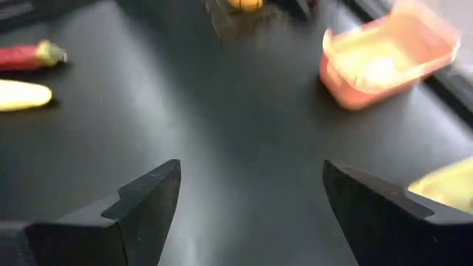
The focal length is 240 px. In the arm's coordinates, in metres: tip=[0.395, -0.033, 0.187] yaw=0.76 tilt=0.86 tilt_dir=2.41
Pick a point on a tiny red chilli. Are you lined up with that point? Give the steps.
Tiny red chilli: pixel (24, 58)
Going straight down, the gripper lands at: (258, 225)
Error right in the image ≈ -0.350 m
Error up in the image ≈ 0.235 m
Image right, in the arm's axes = (cos(yaw), sin(yaw)) = (cos(0.76), sin(0.76)) = (0.725, 0.689)
Image up, in the arm's axes = (-sin(yaw), cos(yaw)) = (-0.689, 0.725)
Move = error right × image right + error up × image up = -0.350 × (0.725, 0.689) + 0.235 × (-0.689, 0.725) = (-0.416, -0.071) m
New position = tip + move = (0.395, -0.033) + (-0.416, -0.071) = (-0.021, -0.104) m
Length of the move = √((-0.416)² + (-0.071)²) = 0.422 m
Lined up (within 0.02 m)? 0.422 ≥ 0.02, so no
